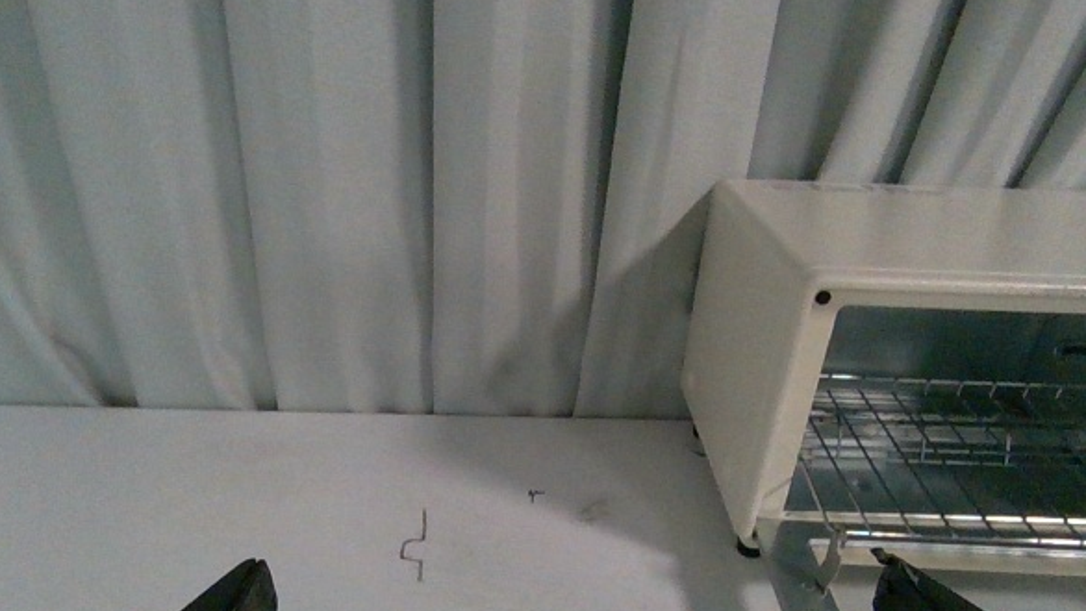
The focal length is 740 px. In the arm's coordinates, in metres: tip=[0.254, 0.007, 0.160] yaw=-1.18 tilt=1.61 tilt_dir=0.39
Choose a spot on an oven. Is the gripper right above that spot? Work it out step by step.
Oven: pixel (790, 326)
Spot straight below the gripper: below the picture
Error right in the picture ≈ 0.152 m
Error up in the picture ≈ 0.282 m
Picture right, in the arm's axes = (cos(yaw), sin(yaw)) = (cos(-1.18), sin(-1.18)) = (0.381, -0.925)
Picture up, in the arm's axes = (-sin(yaw), cos(yaw)) = (0.925, 0.381)
Move = error right × picture right + error up × picture up = 0.152 × (0.381, -0.925) + 0.282 × (0.925, 0.381) = (0.319, -0.033) m
Target = tip + move = (0.254, 0.007) + (0.319, -0.033) = (0.573, -0.026) m
Length of the move = √(0.319² + (-0.033)²) = 0.321 m
Lined up (within 0.02 m)? 0.321 ≥ 0.02, so no
